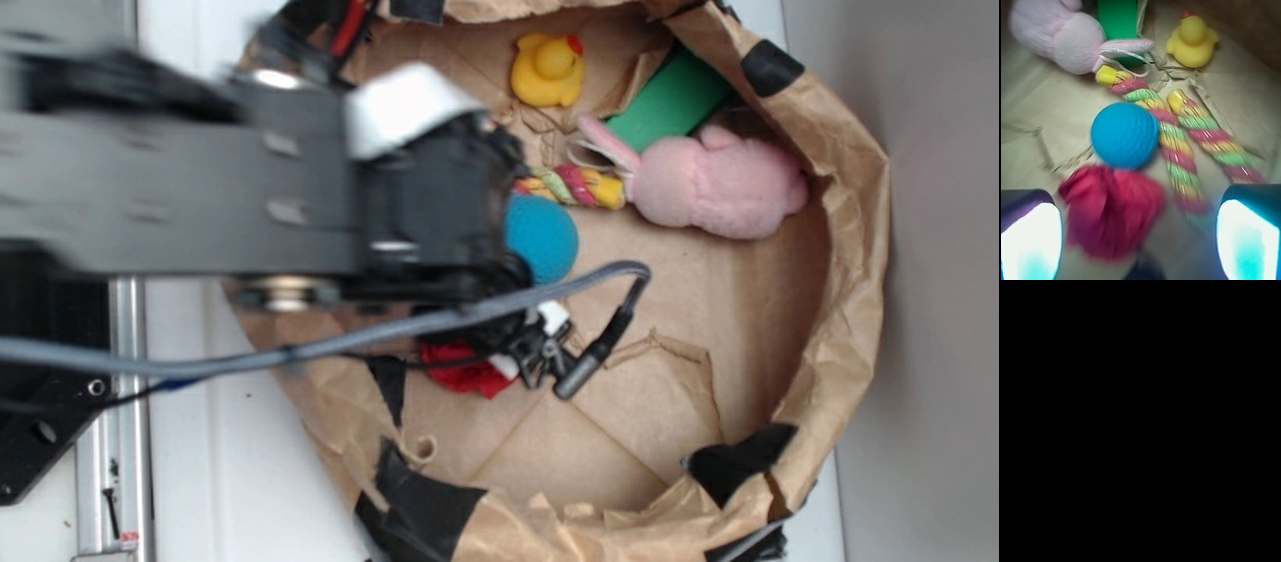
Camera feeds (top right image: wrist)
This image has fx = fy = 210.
**open gripper how much for the ball at <1125, 135>, in centimetres? Reply in plain English.**
Maybe 4.1 cm.

